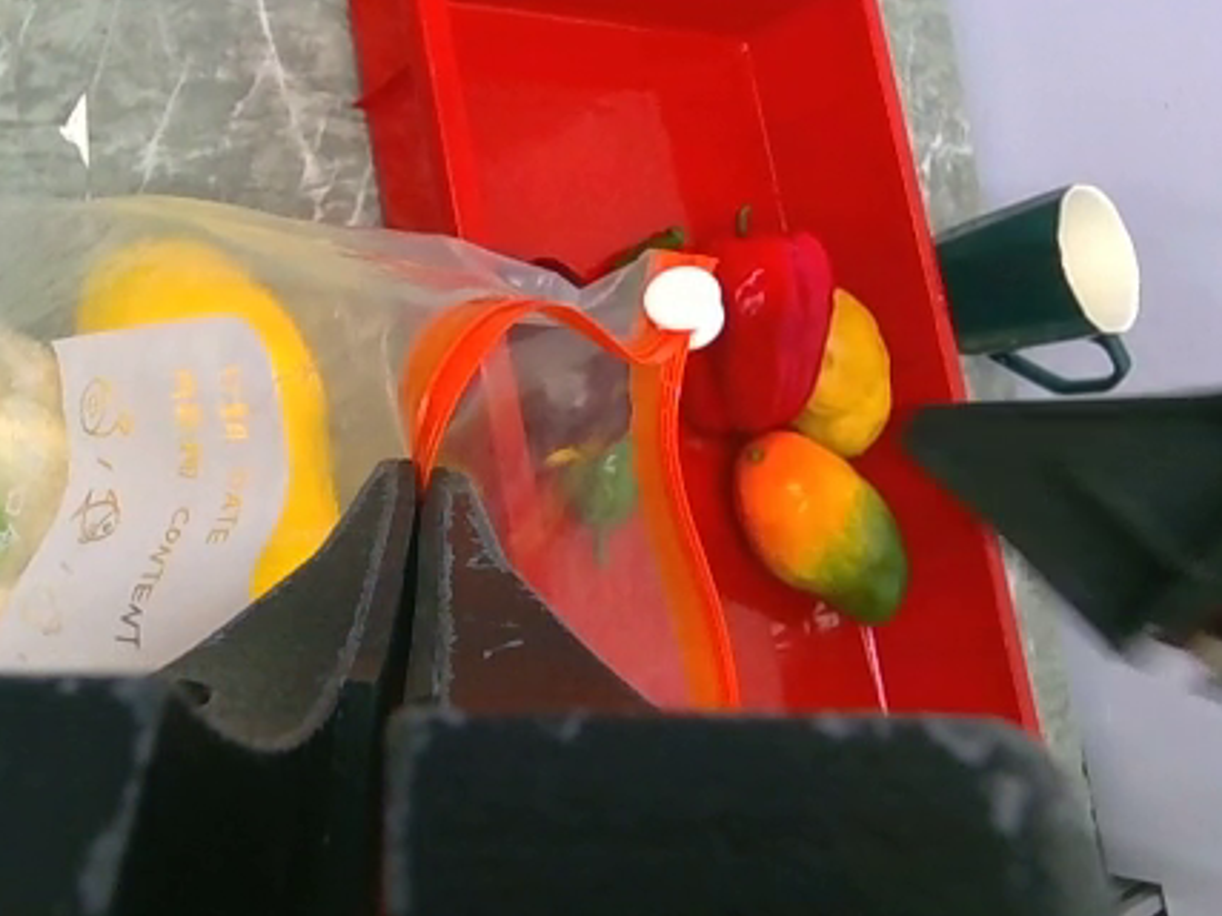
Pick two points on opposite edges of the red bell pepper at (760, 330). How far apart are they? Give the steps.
Actual span: about 9.4 cm
Edge pixels: (742, 436), (778, 234)
Span in the image = sqrt((778 - 742)^2 + (436 - 234)^2) = 205 px
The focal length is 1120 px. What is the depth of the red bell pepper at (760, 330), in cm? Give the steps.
Distance from the camera = focal length * actual span / span in the image = 1120 * 9.4 / 205 = 51.4 cm
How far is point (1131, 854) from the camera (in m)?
0.725
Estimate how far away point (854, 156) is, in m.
0.581
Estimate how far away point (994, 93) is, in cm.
79.2
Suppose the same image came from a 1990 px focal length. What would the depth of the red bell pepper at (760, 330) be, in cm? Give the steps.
Distance from the camera = focal length * actual span / span in the image = 1990 * 9.4 / 205 = 91.2 cm
